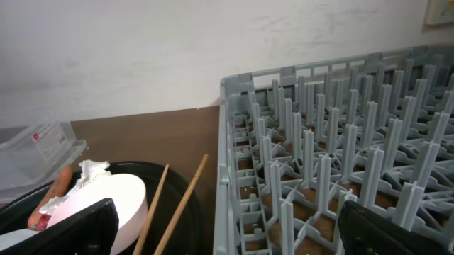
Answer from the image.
How far are the fingers' ends from the white tissue at 95,173? 37.6 centimetres
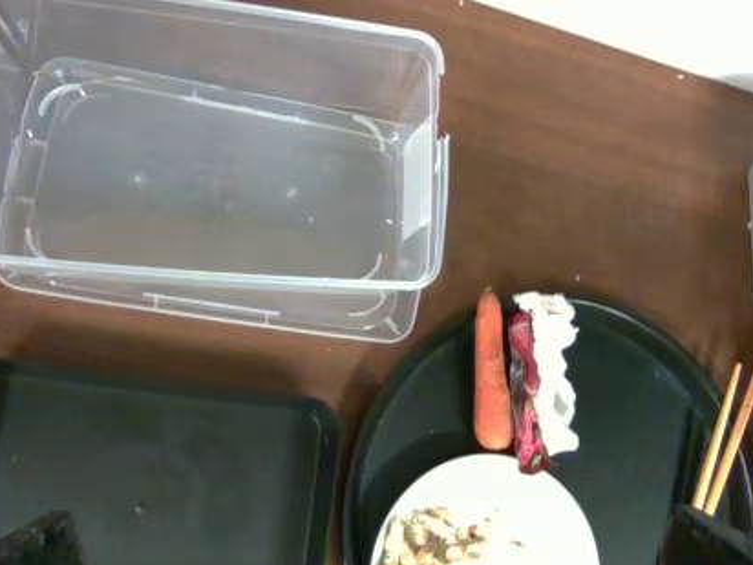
How far are the fingers' ends from the red wrapper at 523,364? 40.7 centimetres
